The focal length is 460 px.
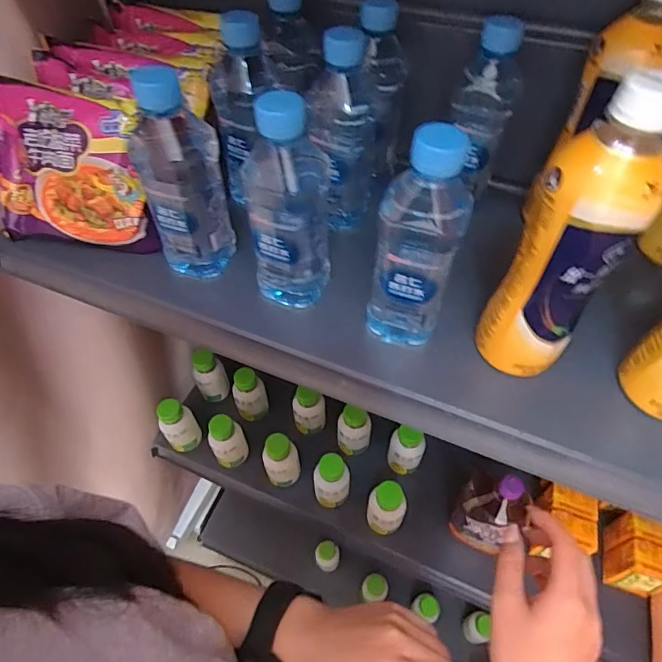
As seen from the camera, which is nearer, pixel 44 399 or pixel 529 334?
pixel 529 334

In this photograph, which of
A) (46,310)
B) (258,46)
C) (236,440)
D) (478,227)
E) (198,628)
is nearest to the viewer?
(198,628)

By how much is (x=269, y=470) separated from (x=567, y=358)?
0.501 metres

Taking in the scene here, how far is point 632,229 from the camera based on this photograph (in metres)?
0.247

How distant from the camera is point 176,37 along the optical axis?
0.490 metres

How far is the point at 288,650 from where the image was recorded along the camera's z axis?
0.328 m

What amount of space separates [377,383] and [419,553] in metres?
0.562

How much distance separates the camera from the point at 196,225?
38.4 centimetres

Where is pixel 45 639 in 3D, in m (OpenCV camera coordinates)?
(-0.136, 0.147, 0.217)

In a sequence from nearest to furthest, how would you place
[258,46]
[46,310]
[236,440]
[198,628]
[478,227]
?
1. [198,628]
2. [258,46]
3. [478,227]
4. [46,310]
5. [236,440]

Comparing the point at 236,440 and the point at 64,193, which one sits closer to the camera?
the point at 64,193

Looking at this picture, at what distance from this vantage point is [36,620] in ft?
0.725

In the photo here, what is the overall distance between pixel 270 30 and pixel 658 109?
1.194 feet

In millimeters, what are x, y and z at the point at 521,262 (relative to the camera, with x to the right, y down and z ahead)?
(127, -46, 304)

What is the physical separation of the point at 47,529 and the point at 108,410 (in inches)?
17.89

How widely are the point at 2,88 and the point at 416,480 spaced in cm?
81.3

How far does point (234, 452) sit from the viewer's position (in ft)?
2.630

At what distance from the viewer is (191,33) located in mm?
479

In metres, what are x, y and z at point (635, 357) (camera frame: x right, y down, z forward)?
(0.230, 0.020, 0.345)

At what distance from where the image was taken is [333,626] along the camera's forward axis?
32.7 cm

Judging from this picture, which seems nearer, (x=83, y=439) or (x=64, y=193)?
(x=64, y=193)

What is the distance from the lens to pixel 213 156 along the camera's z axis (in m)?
0.381

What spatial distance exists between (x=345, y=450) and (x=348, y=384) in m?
0.490
